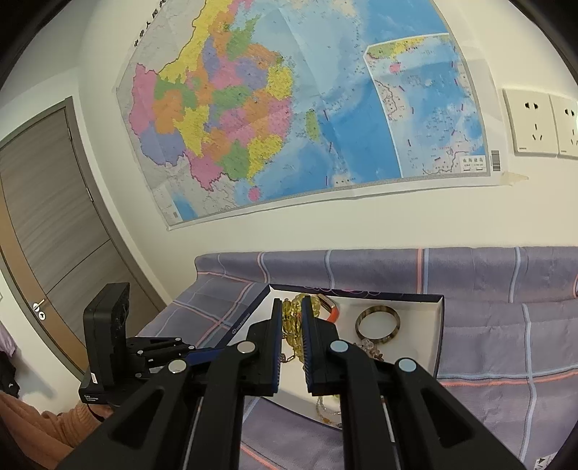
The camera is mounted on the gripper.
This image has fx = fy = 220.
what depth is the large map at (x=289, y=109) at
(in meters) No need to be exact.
0.29 m
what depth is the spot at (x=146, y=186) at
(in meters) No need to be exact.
0.68 m
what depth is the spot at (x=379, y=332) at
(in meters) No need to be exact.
0.26 m
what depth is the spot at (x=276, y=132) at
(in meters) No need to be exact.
0.32 m
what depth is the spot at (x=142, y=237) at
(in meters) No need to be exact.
1.05 m
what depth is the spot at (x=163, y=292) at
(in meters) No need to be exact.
1.40 m
